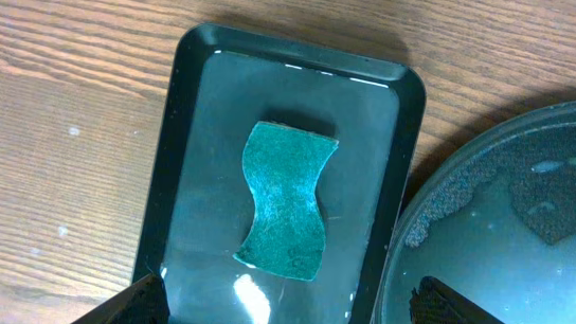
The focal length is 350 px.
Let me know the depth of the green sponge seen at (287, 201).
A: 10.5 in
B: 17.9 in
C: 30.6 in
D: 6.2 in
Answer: A
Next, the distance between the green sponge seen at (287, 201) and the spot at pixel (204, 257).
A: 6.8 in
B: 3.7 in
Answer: B
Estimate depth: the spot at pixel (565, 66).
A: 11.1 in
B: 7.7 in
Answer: A
